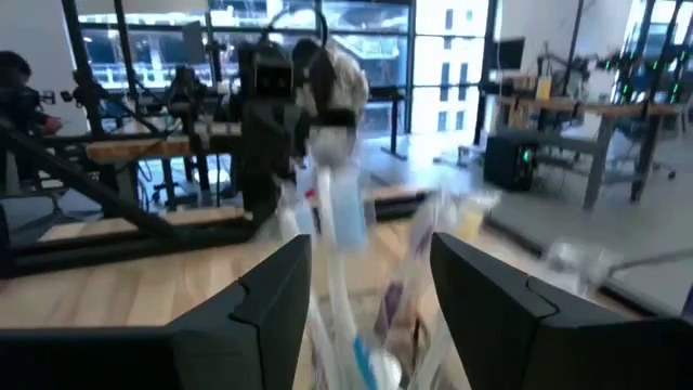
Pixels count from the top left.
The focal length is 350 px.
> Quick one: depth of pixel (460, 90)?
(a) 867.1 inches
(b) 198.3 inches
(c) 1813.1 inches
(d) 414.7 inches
b
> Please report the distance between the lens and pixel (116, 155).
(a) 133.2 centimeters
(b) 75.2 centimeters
a
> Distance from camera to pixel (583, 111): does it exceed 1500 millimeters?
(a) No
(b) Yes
b
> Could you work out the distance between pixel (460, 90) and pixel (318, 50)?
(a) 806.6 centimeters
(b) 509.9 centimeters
b
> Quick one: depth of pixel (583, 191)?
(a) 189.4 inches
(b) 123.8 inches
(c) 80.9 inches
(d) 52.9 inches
b
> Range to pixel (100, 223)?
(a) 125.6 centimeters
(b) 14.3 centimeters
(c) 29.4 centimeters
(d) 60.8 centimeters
d
